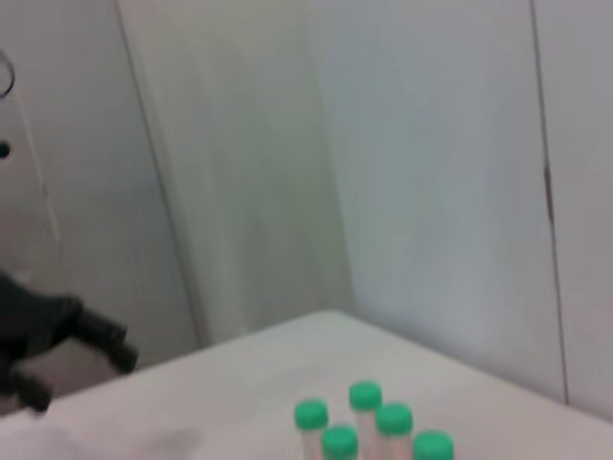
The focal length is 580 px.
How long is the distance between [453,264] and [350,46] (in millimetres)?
308

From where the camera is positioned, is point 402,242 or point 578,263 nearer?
point 578,263

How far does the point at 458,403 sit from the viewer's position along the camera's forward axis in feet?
2.026

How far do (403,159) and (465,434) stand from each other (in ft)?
1.106

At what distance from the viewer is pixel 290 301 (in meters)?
1.185

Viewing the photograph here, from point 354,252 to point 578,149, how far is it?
422 mm

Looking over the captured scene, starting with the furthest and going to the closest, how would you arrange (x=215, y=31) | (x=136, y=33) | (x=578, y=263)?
(x=136, y=33), (x=215, y=31), (x=578, y=263)

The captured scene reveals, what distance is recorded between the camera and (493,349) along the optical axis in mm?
684

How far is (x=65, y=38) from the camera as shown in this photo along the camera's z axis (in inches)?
58.03

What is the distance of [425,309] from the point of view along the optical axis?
781 millimetres

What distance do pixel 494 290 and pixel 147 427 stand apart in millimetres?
420

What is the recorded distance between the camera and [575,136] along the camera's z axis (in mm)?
514

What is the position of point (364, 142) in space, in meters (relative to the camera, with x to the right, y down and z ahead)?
(0.071, -0.123, 0.796)

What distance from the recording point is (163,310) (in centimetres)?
171.5

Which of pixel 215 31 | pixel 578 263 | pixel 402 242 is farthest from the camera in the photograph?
pixel 215 31

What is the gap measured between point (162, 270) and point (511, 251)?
1.254 meters

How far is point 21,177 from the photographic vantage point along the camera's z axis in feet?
4.931

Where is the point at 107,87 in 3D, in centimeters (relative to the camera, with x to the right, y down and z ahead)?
(-53.7, -37.7, 153.0)

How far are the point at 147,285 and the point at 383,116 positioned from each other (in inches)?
44.76

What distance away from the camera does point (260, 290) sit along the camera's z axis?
1.291 metres

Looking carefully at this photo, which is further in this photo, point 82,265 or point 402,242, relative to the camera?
point 82,265

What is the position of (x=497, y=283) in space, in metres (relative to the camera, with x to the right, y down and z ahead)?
(0.206, 0.057, 0.649)

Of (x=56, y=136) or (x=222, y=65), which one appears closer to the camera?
(x=222, y=65)
